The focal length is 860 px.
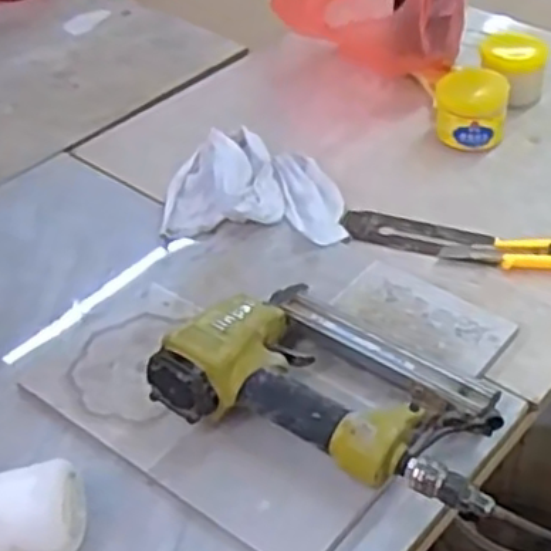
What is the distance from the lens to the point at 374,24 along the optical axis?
108.4cm

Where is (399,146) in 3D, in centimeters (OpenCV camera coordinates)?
(14.1, -14.4, 95.7)

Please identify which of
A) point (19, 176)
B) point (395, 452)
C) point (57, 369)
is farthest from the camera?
point (19, 176)

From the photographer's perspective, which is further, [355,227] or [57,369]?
[355,227]

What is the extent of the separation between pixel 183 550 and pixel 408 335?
0.857 feet

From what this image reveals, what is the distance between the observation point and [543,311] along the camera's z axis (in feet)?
2.406

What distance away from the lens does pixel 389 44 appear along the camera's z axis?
1.088 meters

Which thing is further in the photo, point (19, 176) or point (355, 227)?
point (19, 176)

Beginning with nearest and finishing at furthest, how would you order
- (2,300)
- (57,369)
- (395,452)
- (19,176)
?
(395,452), (57,369), (2,300), (19,176)

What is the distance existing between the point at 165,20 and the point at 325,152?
400mm

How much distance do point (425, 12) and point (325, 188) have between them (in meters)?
0.246

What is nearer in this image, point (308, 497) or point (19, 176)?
point (308, 497)

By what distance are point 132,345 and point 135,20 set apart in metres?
0.649

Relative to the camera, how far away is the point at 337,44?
111.9 centimetres

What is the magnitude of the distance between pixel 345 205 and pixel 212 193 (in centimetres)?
14.0

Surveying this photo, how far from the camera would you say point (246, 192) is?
84.6 cm

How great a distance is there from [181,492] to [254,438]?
68mm

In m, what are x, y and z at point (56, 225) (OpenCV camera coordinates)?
(-0.219, -0.050, 0.897)

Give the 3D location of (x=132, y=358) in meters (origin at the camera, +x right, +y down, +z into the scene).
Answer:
(-0.118, 0.071, 0.734)

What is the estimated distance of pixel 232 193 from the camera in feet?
2.744

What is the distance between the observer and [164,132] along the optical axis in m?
1.044

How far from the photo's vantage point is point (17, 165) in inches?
39.48

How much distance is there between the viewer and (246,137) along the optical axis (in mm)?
924
